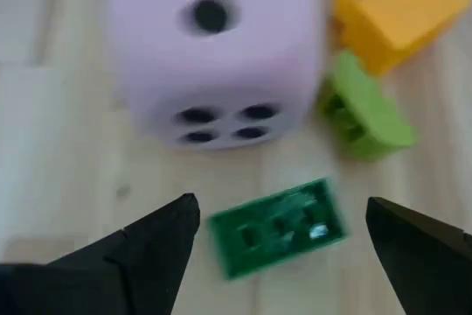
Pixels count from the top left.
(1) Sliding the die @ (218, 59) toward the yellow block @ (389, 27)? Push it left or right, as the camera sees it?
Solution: right
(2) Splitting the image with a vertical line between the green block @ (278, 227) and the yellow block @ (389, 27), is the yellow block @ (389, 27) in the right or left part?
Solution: right
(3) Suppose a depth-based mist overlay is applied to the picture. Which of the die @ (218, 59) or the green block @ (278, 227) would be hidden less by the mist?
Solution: the die
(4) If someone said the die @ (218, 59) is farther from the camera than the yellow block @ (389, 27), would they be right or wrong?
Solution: wrong
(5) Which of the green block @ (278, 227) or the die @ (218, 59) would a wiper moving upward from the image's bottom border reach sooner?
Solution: the green block
